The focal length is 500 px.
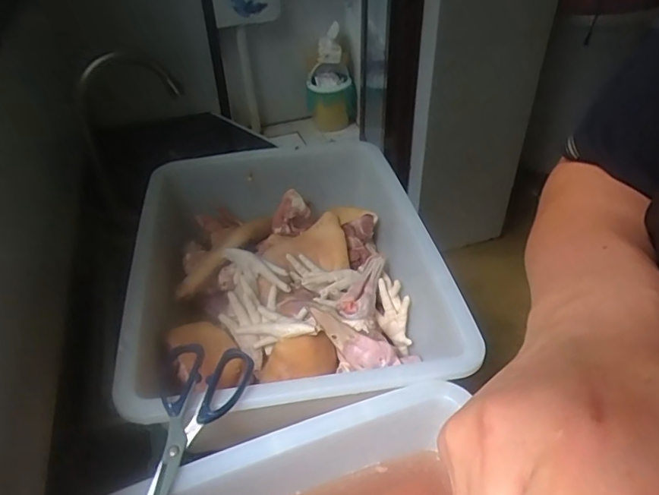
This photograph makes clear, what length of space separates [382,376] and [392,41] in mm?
840

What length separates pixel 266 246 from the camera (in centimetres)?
77.5

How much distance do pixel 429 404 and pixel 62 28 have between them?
2.306 feet

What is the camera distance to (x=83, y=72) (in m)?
0.80

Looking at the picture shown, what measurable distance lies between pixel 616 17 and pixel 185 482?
1.40 m

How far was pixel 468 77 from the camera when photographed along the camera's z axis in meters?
1.26

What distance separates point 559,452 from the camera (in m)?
0.12

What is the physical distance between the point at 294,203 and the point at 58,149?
578 mm

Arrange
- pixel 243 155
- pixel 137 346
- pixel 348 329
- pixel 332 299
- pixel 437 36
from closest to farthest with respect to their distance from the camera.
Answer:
pixel 137 346 < pixel 348 329 < pixel 332 299 < pixel 243 155 < pixel 437 36

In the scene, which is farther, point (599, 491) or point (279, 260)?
point (279, 260)

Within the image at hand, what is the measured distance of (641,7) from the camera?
1229 mm

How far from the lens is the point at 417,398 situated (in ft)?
1.59

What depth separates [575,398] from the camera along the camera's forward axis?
0.423 ft

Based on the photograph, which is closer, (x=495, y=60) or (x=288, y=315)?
(x=288, y=315)

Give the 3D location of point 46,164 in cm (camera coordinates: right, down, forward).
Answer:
(-62.6, -18.4, 110.2)

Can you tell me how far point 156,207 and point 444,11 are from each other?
72.5cm

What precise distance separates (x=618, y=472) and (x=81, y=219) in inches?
34.29

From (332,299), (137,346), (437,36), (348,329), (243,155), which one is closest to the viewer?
(137,346)

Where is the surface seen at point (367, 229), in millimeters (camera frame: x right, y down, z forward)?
(61, -28, 794)

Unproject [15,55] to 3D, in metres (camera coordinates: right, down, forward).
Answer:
(-0.496, -0.304, 0.787)

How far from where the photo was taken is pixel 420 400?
1.582 feet

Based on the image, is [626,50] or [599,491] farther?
[626,50]

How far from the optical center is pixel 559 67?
1320 mm
